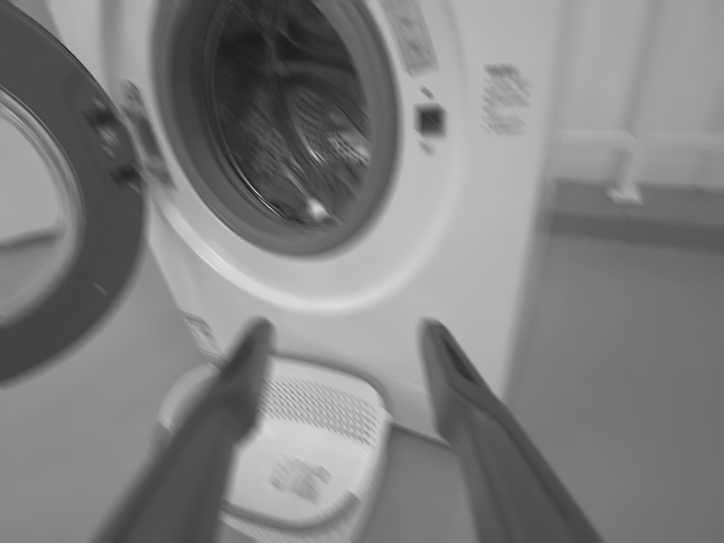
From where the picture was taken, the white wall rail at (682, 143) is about 1.055 m away.
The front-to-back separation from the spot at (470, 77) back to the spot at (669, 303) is 0.535 m.
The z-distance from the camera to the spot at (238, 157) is 0.621 m.
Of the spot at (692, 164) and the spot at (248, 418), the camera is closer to the spot at (248, 418).
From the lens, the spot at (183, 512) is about 0.053 m away.
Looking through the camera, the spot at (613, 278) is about 0.940 m away.
